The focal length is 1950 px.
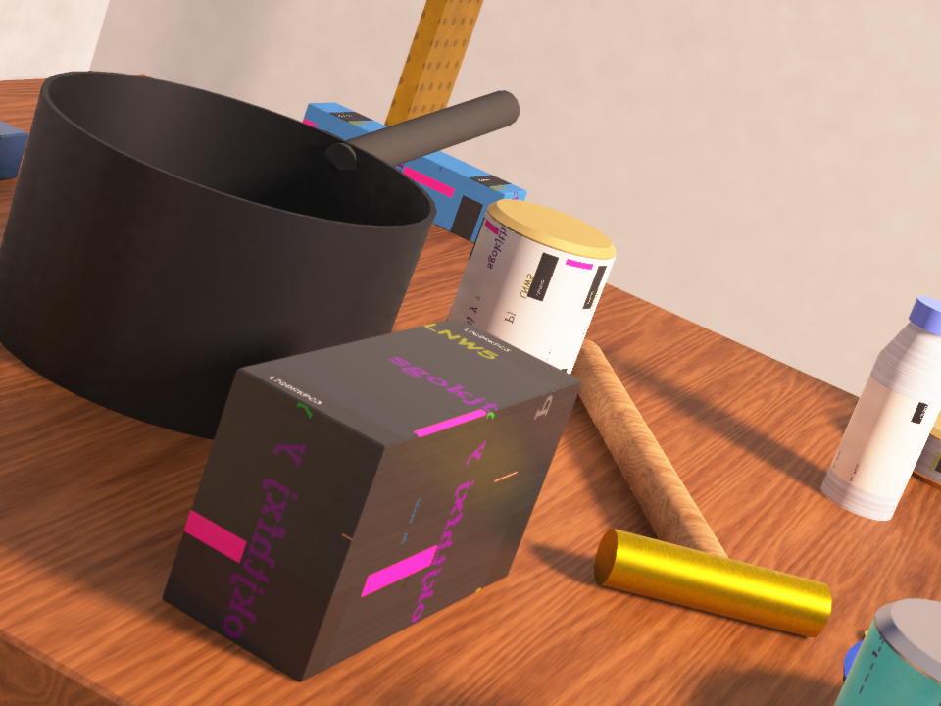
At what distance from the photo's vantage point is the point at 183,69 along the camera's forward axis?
4.44m

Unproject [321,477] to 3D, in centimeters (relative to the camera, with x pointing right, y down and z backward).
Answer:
(-5.4, 4.5, -70.1)

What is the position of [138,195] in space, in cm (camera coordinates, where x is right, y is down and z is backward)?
(-14.7, -7.0, -86.5)

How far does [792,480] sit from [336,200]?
321mm

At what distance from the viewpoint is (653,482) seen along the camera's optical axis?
39.07 inches

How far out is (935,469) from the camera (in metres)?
1.23

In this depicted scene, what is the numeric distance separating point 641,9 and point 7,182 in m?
2.97

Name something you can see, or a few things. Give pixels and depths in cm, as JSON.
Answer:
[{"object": "pot", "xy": [194, 261], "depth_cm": 86.9}, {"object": "box", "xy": [366, 490], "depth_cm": 69.3}]

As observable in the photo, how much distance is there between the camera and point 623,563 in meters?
0.89

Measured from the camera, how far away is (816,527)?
1.08 meters

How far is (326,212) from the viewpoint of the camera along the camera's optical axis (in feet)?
3.44

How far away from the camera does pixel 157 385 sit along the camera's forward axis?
2.916 feet

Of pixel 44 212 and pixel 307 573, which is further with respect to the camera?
pixel 44 212

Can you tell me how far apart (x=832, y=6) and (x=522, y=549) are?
3.13m

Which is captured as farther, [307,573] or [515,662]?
[515,662]

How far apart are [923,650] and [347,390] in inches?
8.99

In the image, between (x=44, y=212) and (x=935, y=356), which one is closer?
(x=44, y=212)

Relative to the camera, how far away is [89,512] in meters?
0.79
